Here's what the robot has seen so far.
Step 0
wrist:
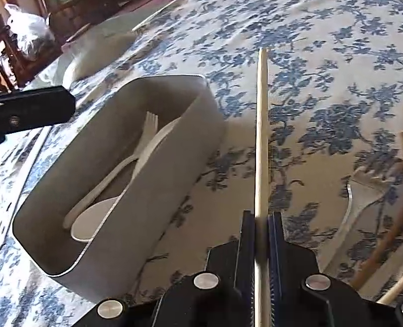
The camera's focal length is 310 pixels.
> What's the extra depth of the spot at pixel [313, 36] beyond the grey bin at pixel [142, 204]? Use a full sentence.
Subtracting the depth of the grey bin at pixel [142, 204] from that of the spot at pixel [313, 36] gives 141 mm.
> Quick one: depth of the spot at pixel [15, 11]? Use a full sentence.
The z-distance from the camera to the spot at pixel [15, 11] is 1689 mm.
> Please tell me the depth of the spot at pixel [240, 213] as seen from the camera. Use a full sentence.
The camera is separated from the spot at pixel [240, 213] by 220 mm.
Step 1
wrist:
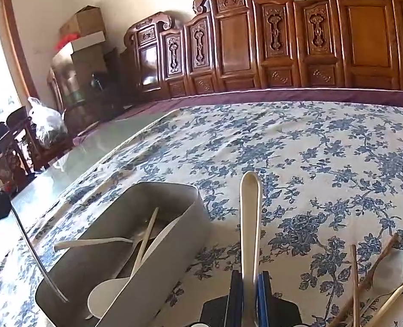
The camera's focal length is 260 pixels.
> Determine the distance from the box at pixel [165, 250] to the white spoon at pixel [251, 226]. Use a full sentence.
Between the box at pixel [165, 250] and the white spoon at pixel [251, 226], the distance is 125 mm.
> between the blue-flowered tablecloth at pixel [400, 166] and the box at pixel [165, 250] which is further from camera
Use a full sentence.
As for the blue-flowered tablecloth at pixel [400, 166] and the box at pixel [165, 250], the farther away is the blue-flowered tablecloth.
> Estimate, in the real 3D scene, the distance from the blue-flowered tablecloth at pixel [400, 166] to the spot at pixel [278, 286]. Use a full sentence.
The blue-flowered tablecloth at pixel [400, 166] and the spot at pixel [278, 286] sit about 260 mm from each other.
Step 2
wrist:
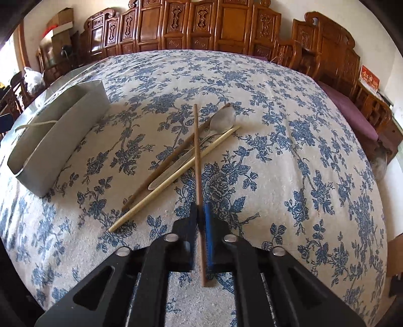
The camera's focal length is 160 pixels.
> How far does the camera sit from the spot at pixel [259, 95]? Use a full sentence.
The z-distance from the camera to the spot at pixel [259, 95] is 261 mm.
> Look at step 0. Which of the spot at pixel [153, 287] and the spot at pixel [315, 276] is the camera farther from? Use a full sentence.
Of the spot at pixel [153, 287] and the spot at pixel [315, 276], the one farther from the camera is the spot at pixel [153, 287].
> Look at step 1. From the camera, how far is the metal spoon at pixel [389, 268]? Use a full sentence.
Along the camera's viewing axis, the metal spoon at pixel [389, 268] is 175 mm out.
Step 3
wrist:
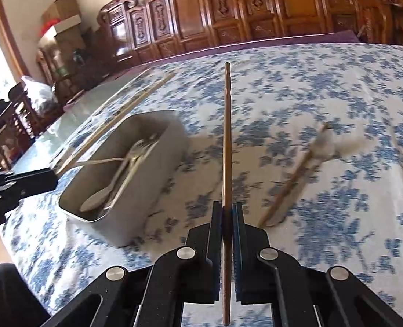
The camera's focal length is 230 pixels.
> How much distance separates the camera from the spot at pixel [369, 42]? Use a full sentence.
From the viewpoint of this photo, the spot at pixel [369, 42] is 677 mm away.
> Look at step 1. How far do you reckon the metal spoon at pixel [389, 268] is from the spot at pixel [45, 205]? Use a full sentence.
Taking depth into account, the metal spoon at pixel [389, 268] and the spot at pixel [45, 205] are 688 mm apart.
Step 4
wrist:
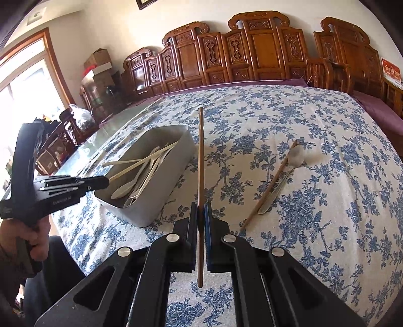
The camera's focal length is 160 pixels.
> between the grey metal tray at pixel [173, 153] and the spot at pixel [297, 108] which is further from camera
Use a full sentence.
Of the grey metal tray at pixel [173, 153] and the spot at pixel [297, 108], the more distant from the viewpoint is the spot at pixel [297, 108].
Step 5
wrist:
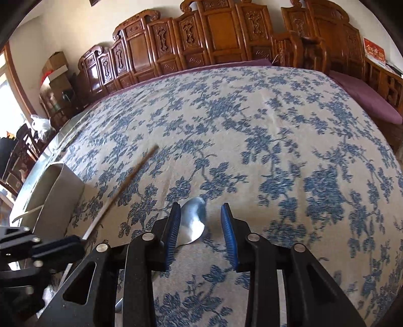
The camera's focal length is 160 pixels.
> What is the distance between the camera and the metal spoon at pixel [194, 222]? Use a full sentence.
In this image, the depth of the metal spoon at pixel [194, 222] is roughly 132 mm.
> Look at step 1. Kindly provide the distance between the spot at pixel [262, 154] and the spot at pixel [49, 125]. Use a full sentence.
The direct distance between the spot at pixel [262, 154] and the spot at pixel [49, 125] works out to 1927 mm.
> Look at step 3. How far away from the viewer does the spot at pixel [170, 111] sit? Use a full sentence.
From where the picture was taken, the spot at pixel [170, 111] is about 341 mm away.
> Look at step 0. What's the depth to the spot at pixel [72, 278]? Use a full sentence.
In camera coordinates, the spot at pixel [72, 278] has a depth of 177 mm.
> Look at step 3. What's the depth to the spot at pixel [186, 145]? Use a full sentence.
The spot at pixel [186, 145] has a depth from the camera of 343 mm.
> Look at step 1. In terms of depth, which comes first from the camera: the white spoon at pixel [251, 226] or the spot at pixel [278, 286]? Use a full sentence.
For the white spoon at pixel [251, 226] versus the spot at pixel [278, 286], closer to the camera is the white spoon at pixel [251, 226].
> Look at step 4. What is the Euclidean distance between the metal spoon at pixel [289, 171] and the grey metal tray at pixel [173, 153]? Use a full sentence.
The distance of the metal spoon at pixel [289, 171] from the grey metal tray at pixel [173, 153] is about 191 mm.
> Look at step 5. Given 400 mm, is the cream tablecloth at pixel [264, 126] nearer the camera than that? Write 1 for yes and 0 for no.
1
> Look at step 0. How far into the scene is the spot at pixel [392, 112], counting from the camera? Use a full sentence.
Along the camera's viewing axis, the spot at pixel [392, 112] is 220 mm out.
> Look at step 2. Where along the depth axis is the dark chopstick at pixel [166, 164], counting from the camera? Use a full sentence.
The camera depth at the dark chopstick at pixel [166, 164] is 156 mm.
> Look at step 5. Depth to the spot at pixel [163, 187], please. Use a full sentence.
Seen from the camera, the spot at pixel [163, 187] lies at a depth of 170 mm.
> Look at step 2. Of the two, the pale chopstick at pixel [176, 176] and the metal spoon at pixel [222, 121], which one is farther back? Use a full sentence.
Comparing the pale chopstick at pixel [176, 176] with the metal spoon at pixel [222, 121], the object at greater depth is the metal spoon.
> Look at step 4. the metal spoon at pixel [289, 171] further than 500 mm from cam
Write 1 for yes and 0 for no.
0
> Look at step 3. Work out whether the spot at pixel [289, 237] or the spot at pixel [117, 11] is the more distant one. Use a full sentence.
Of the two, the spot at pixel [289, 237] and the spot at pixel [117, 11], the farther is the spot at pixel [117, 11].
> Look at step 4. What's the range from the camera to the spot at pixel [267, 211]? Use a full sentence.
Measured from the camera, the spot at pixel [267, 211] is 183 mm away.
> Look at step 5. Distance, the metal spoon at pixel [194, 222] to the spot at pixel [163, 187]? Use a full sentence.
The real-world distance between the metal spoon at pixel [194, 222] and the spot at pixel [163, 187] is approximately 59 mm.
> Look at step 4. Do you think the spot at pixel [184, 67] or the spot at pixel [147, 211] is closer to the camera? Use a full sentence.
The spot at pixel [184, 67] and the spot at pixel [147, 211] differ in depth, and the closer of them is the spot at pixel [147, 211].
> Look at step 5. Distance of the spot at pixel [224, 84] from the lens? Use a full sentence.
Seen from the camera, the spot at pixel [224, 84] lies at a depth of 325 mm.
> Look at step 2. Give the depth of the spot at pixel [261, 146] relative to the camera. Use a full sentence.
The distance between the camera and the spot at pixel [261, 146] comes out to 178 mm.
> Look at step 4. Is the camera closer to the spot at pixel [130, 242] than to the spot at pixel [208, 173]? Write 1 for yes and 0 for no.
1
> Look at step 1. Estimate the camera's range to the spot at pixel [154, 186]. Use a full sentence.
The estimated depth of the spot at pixel [154, 186] from the camera is 344 mm.
